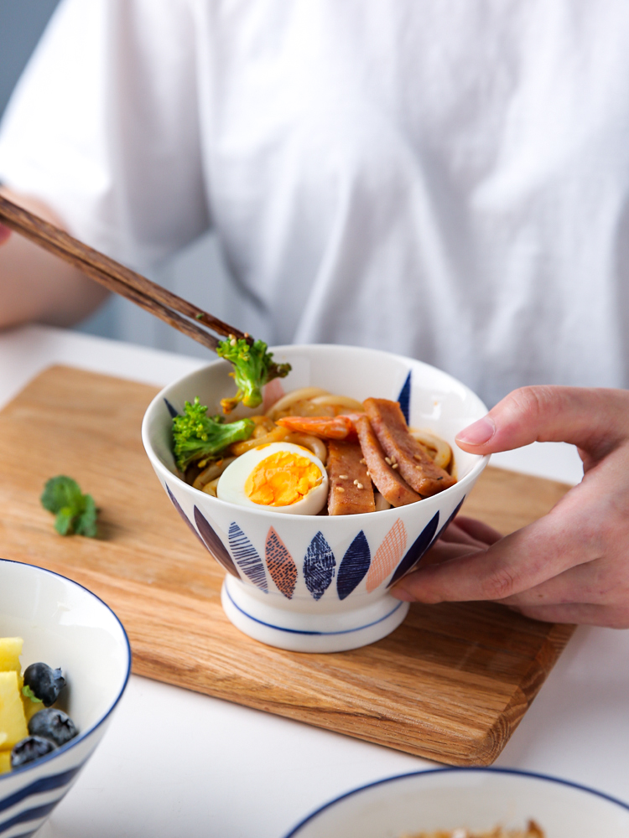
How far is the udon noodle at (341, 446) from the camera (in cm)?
71.7
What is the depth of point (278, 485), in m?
0.689
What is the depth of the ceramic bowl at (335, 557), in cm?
68.4
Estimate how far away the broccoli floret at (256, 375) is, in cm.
72.0
